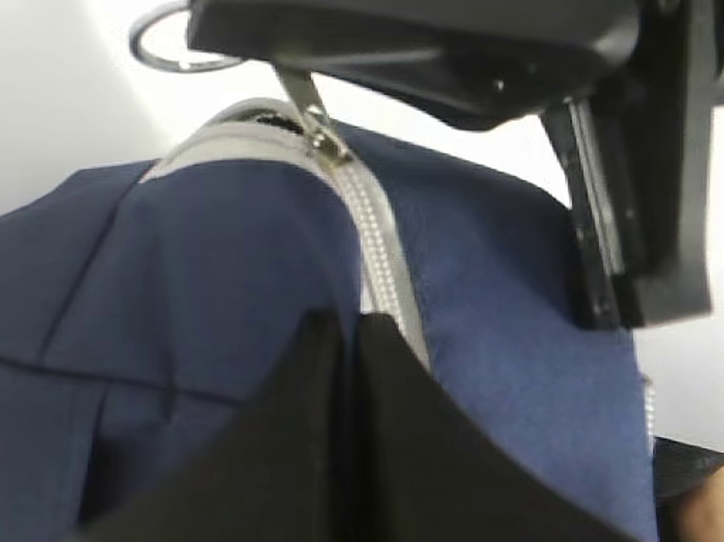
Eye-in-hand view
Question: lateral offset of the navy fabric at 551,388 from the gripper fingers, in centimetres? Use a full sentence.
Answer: With respect to the gripper tips, the lateral displacement of the navy fabric at 551,388 is 4.0 centimetres right.

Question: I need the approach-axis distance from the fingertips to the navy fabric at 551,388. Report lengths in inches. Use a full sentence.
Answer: To be level with the navy fabric at 551,388, the gripper must still advance 0.8 inches.

